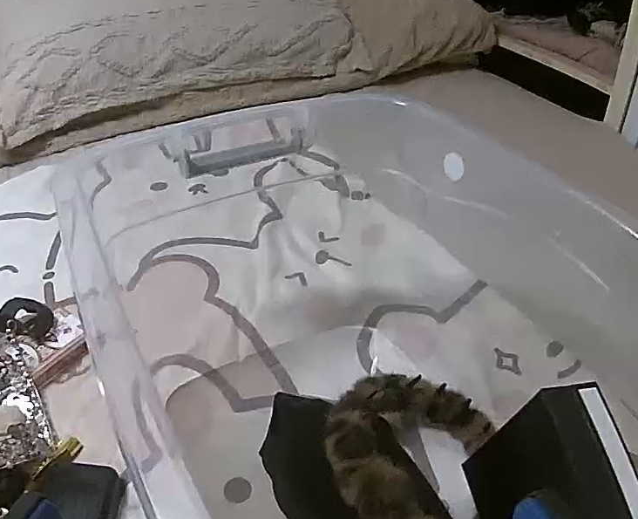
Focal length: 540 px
How far from the camera would you say the black case at (94, 518) is? Round it. Reply in plain English.
Answer:
The estimated depth of the black case at (94, 518) from the camera is 30 centimeters.
What is the distance between the camera and the surface at (44, 23)? Round it. Reply in plain English.
Answer:
The photo places the surface at (44, 23) at a depth of 81 centimeters.
How far does the surface at (605, 132) sit from the black case at (94, 518)? Round it. Reply in plain English.
Answer:
The 3D distance between the black case at (94, 518) and the surface at (605, 132) comes to 101 centimeters.
Estimate the distance from the camera to the surface at (178, 415). Round it. Reply in plain English.
Answer:
The depth of the surface at (178, 415) is 39 centimeters.
Report the depth value at the surface at (410, 75). Round it. Reply in plain English.
Answer:
The distance from the camera to the surface at (410, 75) comes out to 107 centimeters.
